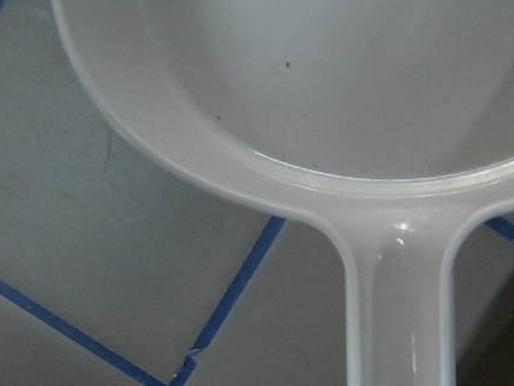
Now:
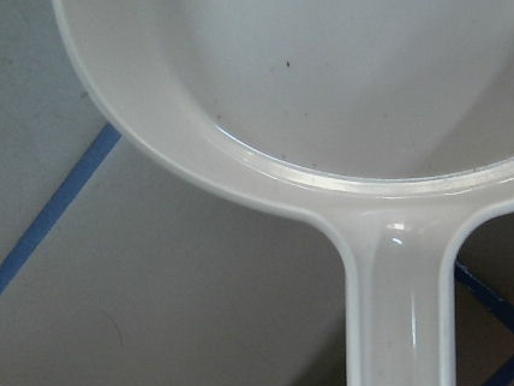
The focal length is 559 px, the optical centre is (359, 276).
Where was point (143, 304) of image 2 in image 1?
[322, 334]
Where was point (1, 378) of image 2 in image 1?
out of view
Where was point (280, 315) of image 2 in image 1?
hidden
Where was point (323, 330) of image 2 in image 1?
[466, 331]
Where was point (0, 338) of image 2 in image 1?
[212, 377]
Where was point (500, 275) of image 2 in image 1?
out of view
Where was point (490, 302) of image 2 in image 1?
out of view
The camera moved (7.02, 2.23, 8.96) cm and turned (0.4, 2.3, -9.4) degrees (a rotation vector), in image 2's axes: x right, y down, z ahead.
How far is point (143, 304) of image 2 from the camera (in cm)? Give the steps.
In image 1: (322, 334)
Lens distortion: small
Without the rotation = (322, 334) rotated by (-0.4, -2.3, 9.4) degrees = (290, 329)
Disparity in x = 290 - 143 = 147 px
Pixels from centre = 290 - 359 = -69 px
Depth = (focal length * move right - pixels from centre * move ahead) / disparity = (559 * 7.02 - (-69) * 8.96) / 147 = (3924.18 - (-618.24)) / 147 = 4542.42 / 147 = 30.9 cm
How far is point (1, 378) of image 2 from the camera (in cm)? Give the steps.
In image 1: out of view, so can't triangulate
Depth by eye: about 32.6 cm
